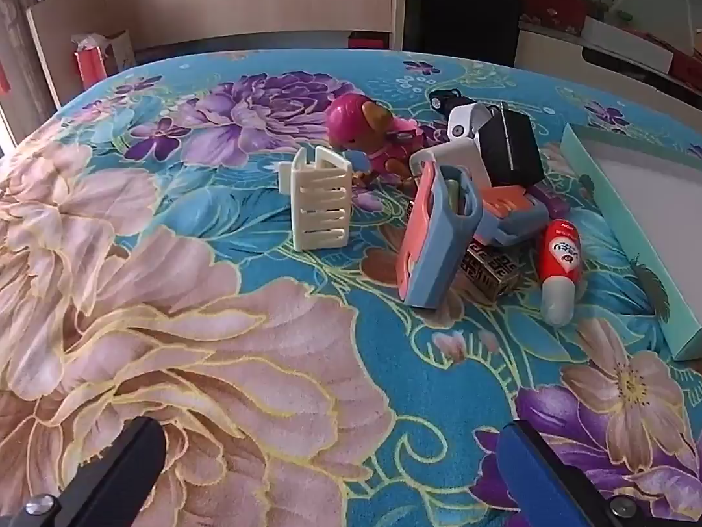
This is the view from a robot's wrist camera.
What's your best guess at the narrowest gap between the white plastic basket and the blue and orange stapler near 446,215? 0.032 metres
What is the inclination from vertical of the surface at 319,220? 8 deg
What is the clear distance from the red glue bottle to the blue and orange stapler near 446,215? 0.053 metres
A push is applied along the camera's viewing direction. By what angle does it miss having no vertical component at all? 47 deg
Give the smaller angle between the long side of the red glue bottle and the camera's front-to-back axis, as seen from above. 21 deg
